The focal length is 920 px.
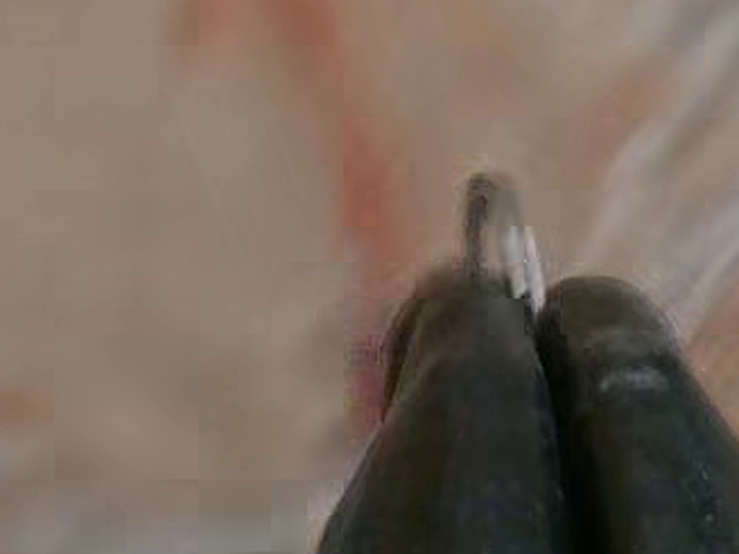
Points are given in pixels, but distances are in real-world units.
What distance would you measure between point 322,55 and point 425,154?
3.8 centimetres

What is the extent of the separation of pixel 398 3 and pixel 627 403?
0.507 feet

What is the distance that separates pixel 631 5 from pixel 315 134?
81 millimetres

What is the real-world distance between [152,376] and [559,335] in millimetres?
200

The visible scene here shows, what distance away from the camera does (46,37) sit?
19.4 cm

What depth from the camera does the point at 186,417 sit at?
0.271 metres

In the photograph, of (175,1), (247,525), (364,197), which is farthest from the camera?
(247,525)

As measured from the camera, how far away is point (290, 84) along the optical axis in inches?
8.24

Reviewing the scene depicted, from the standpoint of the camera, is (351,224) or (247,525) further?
(247,525)

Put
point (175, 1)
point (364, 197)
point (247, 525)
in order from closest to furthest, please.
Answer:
point (175, 1) → point (364, 197) → point (247, 525)

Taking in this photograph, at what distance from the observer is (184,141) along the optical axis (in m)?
0.214

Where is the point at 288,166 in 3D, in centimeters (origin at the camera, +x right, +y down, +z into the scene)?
(-1.9, -2.6, 22.3)

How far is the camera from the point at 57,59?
0.197 metres

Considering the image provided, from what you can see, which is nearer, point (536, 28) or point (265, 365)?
point (536, 28)

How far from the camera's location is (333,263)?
24.5cm

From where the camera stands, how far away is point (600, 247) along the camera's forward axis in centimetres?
26.3

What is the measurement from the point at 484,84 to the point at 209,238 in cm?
7.7

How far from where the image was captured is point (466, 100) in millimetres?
221

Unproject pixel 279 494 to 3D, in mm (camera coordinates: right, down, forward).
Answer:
(-29, 71, 304)

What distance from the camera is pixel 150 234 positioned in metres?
0.229

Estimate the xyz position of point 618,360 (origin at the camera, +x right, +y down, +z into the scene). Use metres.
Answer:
(0.019, 0.006, 0.068)
